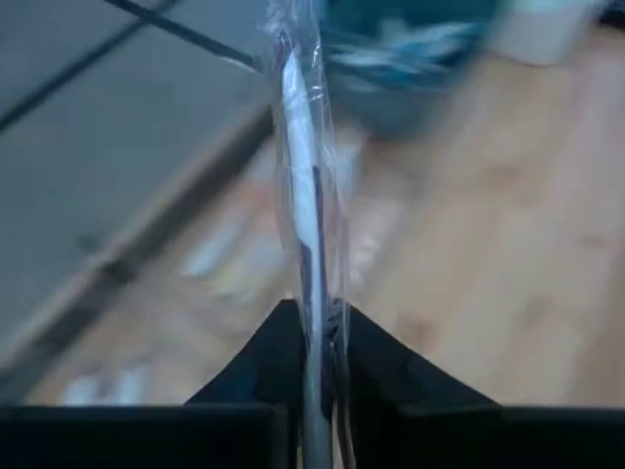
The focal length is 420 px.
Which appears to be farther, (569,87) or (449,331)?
(569,87)

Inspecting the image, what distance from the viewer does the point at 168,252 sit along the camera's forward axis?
0.354 metres

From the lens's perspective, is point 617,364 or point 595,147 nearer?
point 617,364

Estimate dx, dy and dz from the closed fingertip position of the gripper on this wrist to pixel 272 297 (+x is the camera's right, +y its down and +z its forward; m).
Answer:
(-0.034, 0.031, 0.229)

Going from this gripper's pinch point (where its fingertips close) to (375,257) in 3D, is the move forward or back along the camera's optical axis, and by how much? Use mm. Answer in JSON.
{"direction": "forward", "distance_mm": 256}

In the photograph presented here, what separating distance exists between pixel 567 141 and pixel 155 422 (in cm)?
50.3

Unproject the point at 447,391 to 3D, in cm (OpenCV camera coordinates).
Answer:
(2.0, 2.3, 6.3)

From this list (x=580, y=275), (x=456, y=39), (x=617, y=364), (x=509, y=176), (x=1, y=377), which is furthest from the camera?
(x=456, y=39)

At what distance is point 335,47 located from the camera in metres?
0.368

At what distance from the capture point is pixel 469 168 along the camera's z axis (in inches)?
16.60

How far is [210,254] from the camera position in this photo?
35.1 centimetres

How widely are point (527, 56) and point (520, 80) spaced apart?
0.029 metres

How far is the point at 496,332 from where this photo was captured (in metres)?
0.338

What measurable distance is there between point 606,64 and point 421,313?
0.395 meters

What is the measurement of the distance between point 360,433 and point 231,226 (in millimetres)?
308

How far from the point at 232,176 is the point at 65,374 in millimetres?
217

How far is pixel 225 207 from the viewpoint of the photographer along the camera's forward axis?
14.86 inches

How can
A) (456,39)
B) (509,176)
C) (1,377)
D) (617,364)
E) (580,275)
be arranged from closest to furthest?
(1,377) → (617,364) → (580,275) → (509,176) → (456,39)

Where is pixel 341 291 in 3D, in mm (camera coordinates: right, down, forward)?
(23, 46, 347)

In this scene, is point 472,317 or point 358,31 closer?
point 472,317

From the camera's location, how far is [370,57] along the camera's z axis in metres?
0.358

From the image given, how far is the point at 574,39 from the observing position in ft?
1.742

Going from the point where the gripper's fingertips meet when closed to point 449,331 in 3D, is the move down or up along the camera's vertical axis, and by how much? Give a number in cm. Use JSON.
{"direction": "down", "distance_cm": 5.6}

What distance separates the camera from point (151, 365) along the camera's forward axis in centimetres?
30.6

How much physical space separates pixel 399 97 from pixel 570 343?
239 millimetres

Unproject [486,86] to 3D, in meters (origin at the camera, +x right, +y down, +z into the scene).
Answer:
(0.192, -0.164, 0.484)

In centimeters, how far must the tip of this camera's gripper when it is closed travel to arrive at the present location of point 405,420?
5.6
